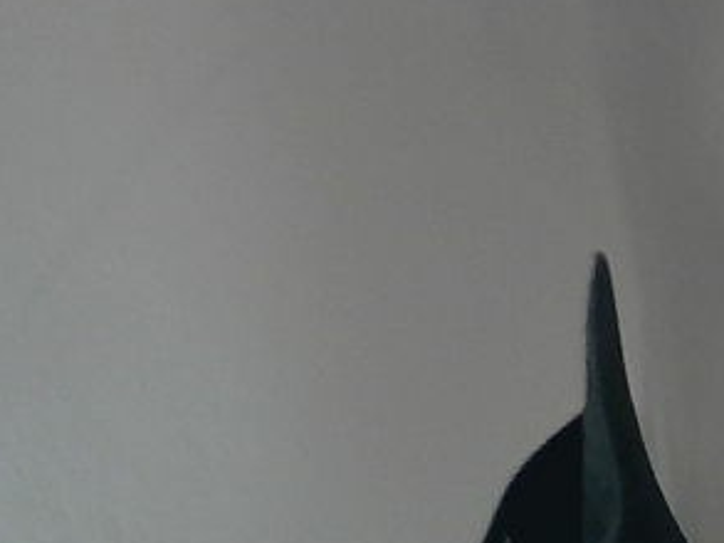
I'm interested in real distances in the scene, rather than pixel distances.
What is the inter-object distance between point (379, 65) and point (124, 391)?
0.138 m

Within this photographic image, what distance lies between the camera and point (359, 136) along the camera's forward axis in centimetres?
27.1

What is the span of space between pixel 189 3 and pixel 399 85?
2.39 inches

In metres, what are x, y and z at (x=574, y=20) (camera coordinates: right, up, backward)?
(0.044, 0.052, -0.233)

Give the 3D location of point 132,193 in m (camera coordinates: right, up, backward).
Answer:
(-0.062, 0.021, -0.316)

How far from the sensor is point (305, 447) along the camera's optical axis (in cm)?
31.3

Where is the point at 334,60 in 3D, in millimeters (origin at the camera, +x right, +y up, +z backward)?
(-6, 49, -268)

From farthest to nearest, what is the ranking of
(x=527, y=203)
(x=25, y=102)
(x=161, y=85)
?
(x=25, y=102) > (x=161, y=85) > (x=527, y=203)

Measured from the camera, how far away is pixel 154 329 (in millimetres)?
329

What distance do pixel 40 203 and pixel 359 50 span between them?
0.397ft

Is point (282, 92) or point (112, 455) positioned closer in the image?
point (282, 92)

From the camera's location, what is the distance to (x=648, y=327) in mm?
246

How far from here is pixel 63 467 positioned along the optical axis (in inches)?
14.58

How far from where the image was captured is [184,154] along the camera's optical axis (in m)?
0.302

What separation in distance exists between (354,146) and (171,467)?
12.6cm

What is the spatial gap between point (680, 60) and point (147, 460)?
0.205m

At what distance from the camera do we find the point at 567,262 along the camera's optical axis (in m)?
0.253

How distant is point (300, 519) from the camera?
32.3cm

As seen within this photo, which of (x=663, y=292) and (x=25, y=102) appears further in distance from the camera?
(x=25, y=102)

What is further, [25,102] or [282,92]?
[25,102]

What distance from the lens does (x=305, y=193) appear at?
28.5 cm

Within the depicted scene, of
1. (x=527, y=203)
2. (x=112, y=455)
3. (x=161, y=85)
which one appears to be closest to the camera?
(x=527, y=203)
